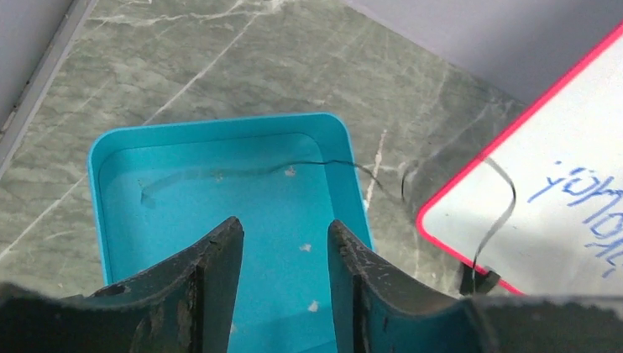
> whether the spot at (x=7, y=234) is farther from the viewer than the spot at (x=380, y=107)
Answer yes or no.
No.
> camera to the spot at (x=321, y=225) distance pls
Reply in plain English.
I'd estimate 32.2 centimetres.
> How far is the spot at (x=36, y=92) from where the picture was taken? Reply in plain English.
The depth is 26.4 centimetres.
> Distance of the spot at (x=499, y=218) from the lens? Reply in plain English.
Approximately 31.8 centimetres.
> Depth reading at the spot at (x=248, y=194)? Reply in plain English.
The depth is 30.2 centimetres.
